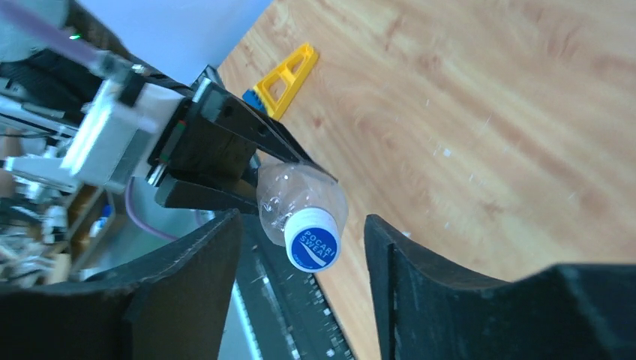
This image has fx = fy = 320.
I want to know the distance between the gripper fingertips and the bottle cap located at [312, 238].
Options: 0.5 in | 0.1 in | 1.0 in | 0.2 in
1.0 in
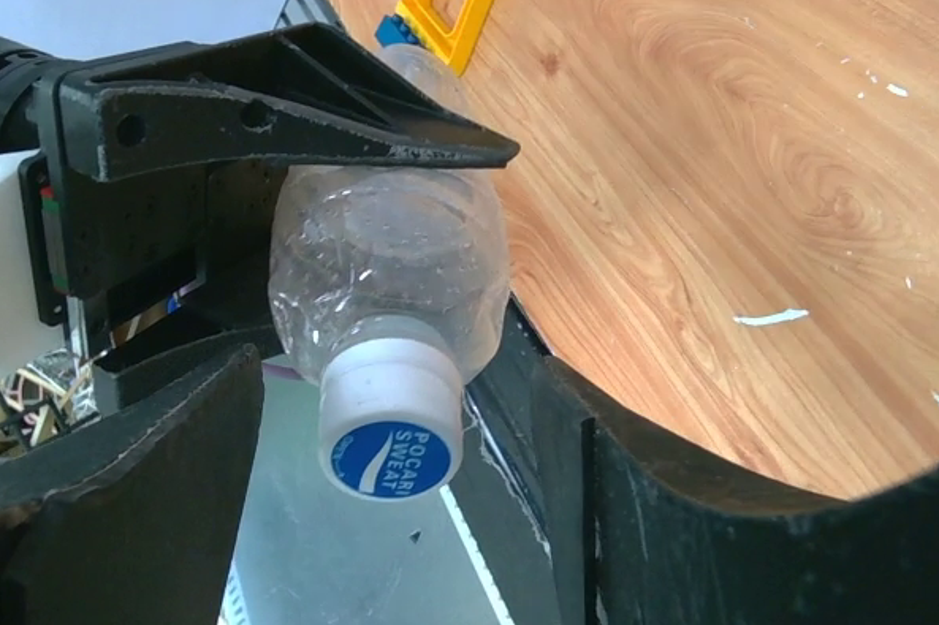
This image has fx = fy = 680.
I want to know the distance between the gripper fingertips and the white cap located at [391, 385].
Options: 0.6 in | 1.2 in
0.6 in
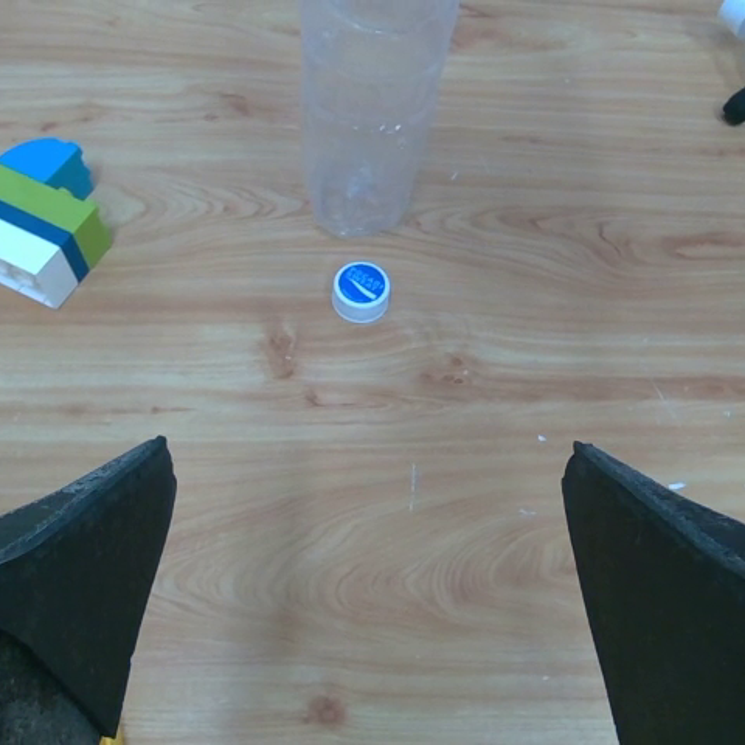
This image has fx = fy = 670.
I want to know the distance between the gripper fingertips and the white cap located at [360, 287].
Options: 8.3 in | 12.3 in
8.3 in
